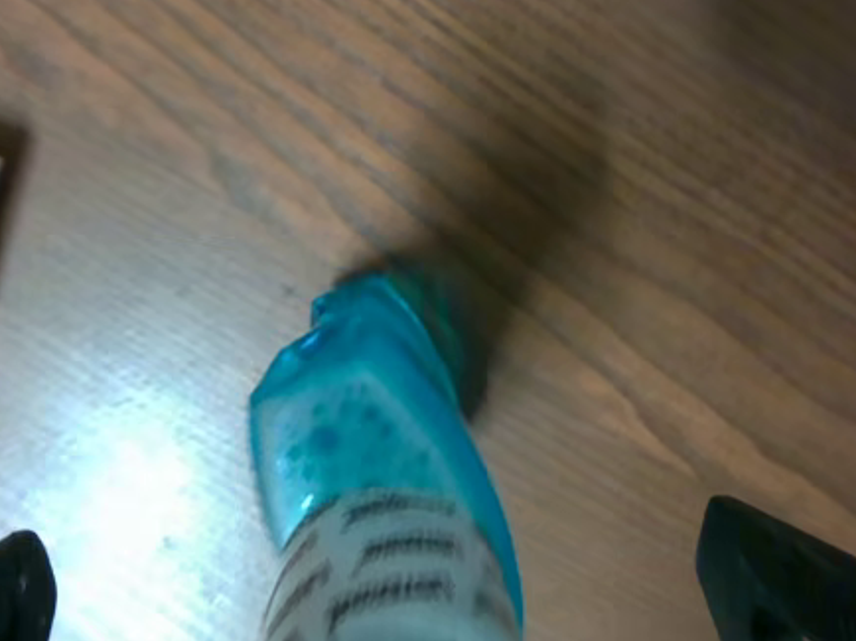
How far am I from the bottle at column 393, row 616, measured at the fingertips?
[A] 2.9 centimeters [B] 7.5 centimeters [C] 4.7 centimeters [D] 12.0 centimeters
A
